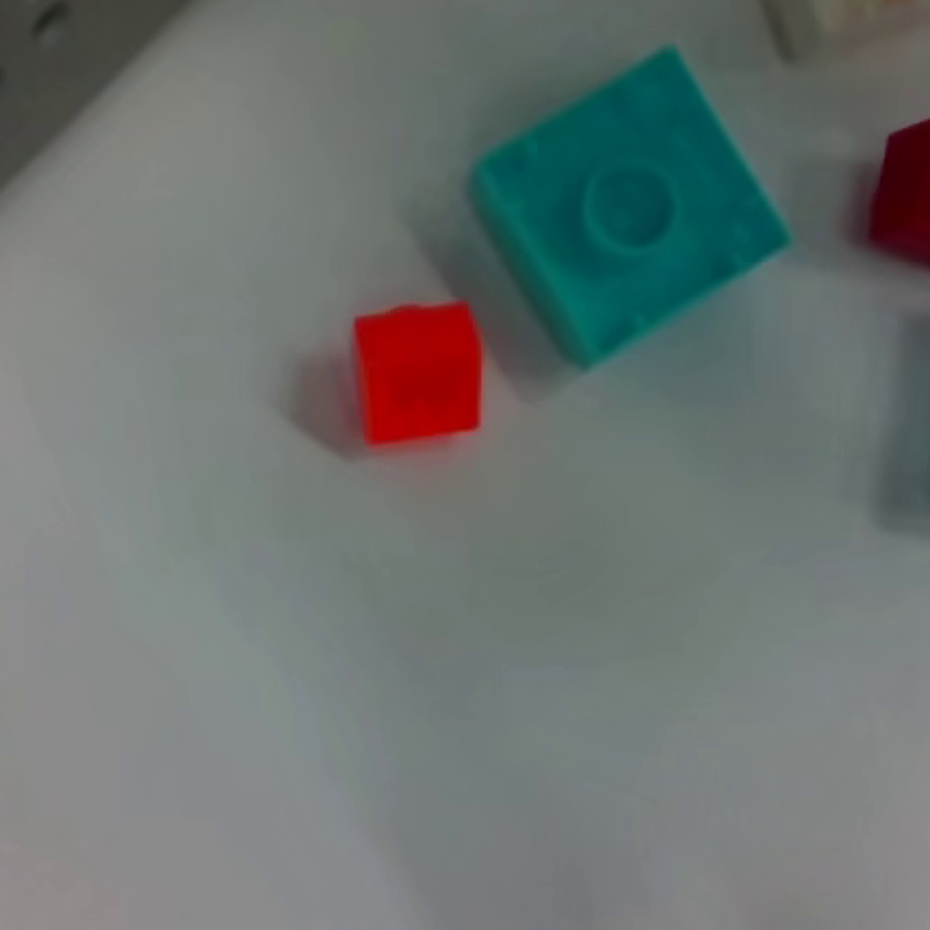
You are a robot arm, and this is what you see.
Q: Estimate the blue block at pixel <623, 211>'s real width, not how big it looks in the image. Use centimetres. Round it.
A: Somewhere near 3 centimetres.
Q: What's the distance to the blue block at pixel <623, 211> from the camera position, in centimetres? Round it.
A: That's 18 centimetres.
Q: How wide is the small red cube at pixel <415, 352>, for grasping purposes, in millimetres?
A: It measures about 16 millimetres.
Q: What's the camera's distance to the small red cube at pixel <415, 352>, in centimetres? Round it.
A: It's 17 centimetres away.
